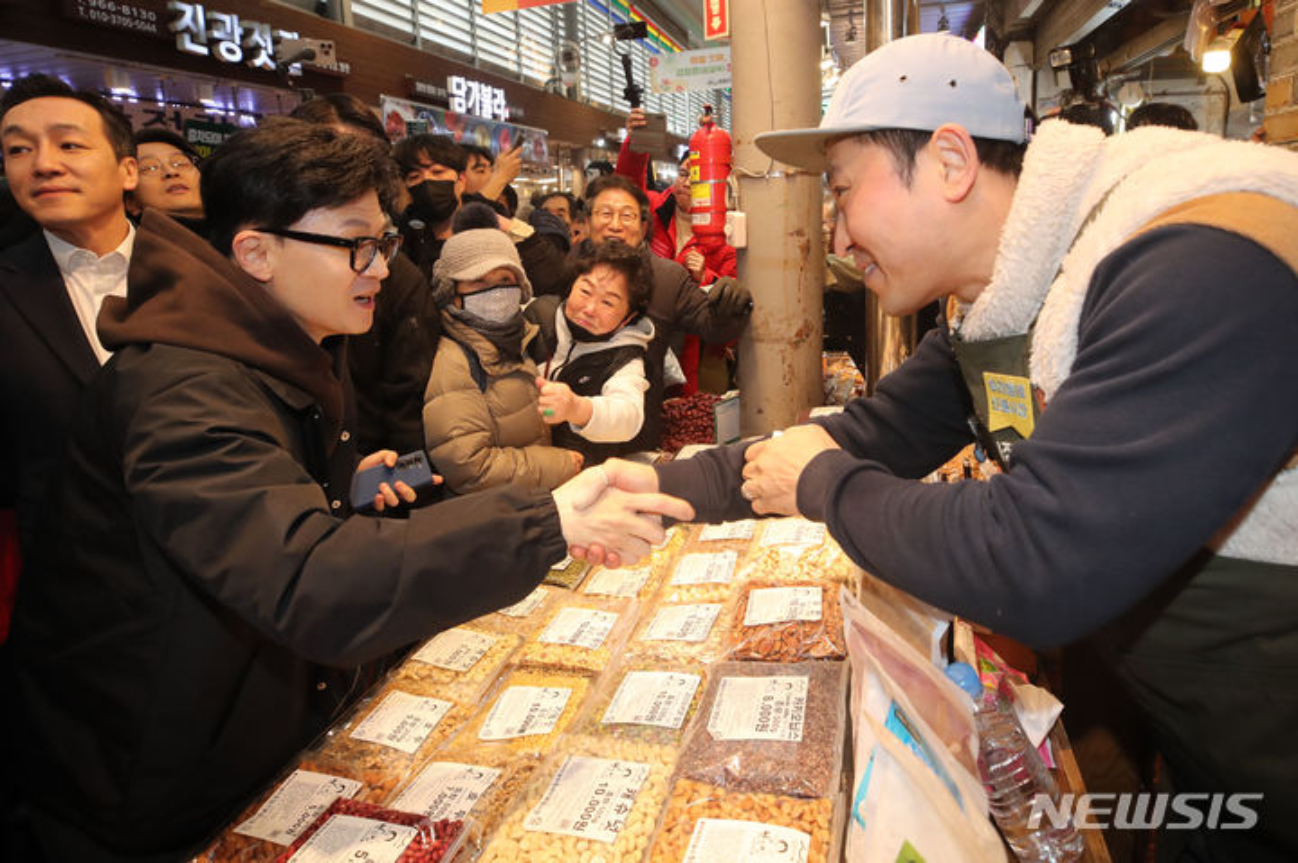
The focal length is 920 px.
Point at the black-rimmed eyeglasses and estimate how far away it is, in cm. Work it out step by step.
Location: (354, 244)
Edge pixels: (255, 229), (395, 253)
Apparent size = √((395 − 255)² + (253 − 229)²) = 142 px
Actual size ≈ 17.3 cm
Distance from the camera = focal length × actual size ÷ apparent size = 920 × 17.3 ÷ 142 = 112.1 cm
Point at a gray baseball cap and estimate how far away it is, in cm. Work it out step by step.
Location: (909, 98)
Edge pixels: (754, 141), (1010, 76)
Apparent size = √((1010 − 754)² + (141 − 76)²) = 264 px
Actual size ≈ 27.7 cm
Distance from the camera = focal length × actual size ÷ apparent size = 920 × 27.7 ÷ 264 = 96.5 cm
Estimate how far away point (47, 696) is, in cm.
101.9
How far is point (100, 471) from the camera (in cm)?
97.7
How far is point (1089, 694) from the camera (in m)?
1.274
